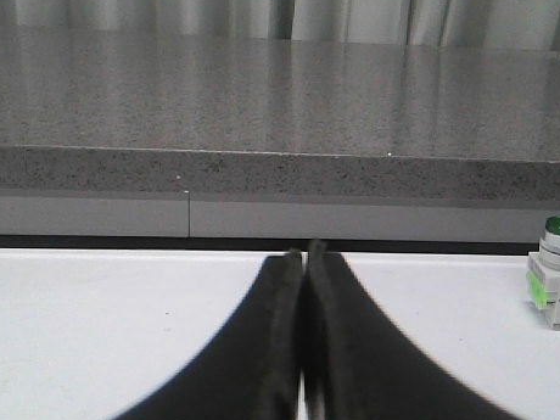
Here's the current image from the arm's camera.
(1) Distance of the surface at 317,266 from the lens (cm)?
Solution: 11.6
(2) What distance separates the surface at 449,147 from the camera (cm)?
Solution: 53.6
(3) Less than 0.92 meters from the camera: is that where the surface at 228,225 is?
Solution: Yep.
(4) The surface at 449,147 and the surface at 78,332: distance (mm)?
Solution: 342
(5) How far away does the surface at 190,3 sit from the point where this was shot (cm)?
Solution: 106.3
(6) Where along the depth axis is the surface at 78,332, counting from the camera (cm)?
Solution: 43.7
